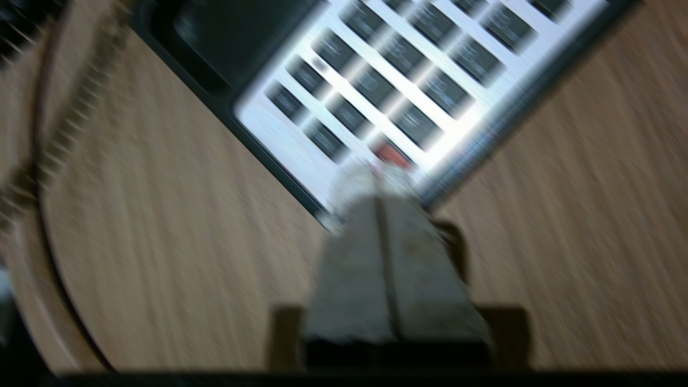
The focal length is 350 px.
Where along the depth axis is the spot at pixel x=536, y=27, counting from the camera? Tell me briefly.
The spot at pixel x=536, y=27 sits 11.6 centimetres from the camera.

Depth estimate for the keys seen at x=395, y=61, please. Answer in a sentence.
In camera coordinates, the keys seen at x=395, y=61 have a depth of 12.5 centimetres.

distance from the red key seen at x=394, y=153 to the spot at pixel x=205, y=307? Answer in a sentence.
The 3D distance between the red key seen at x=394, y=153 and the spot at pixel x=205, y=307 comes to 11.6 centimetres.

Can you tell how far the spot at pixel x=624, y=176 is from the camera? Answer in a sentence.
Seen from the camera, the spot at pixel x=624, y=176 lies at a depth of 15.1 centimetres.

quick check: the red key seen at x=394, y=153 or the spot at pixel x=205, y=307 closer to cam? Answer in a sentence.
Of the red key seen at x=394, y=153 and the spot at pixel x=205, y=307, the lower depth value goes to the red key seen at x=394, y=153.

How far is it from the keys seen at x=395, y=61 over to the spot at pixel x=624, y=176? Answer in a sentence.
Measured point to point, the keys seen at x=395, y=61 and the spot at pixel x=624, y=176 are 11.5 centimetres apart.

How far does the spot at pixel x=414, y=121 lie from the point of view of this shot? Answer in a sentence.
The spot at pixel x=414, y=121 lies at roughly 12.3 centimetres from the camera.

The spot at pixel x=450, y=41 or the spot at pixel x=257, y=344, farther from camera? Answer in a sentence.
Comparing the spot at pixel x=450, y=41 with the spot at pixel x=257, y=344, the object at greater depth is the spot at pixel x=257, y=344.

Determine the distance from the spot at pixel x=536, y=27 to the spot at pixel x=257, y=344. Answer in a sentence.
The Euclidean distance from the spot at pixel x=536, y=27 to the spot at pixel x=257, y=344 measures 17.0 centimetres.

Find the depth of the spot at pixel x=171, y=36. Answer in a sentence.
Along the camera's viewing axis, the spot at pixel x=171, y=36 is 15.3 centimetres out.

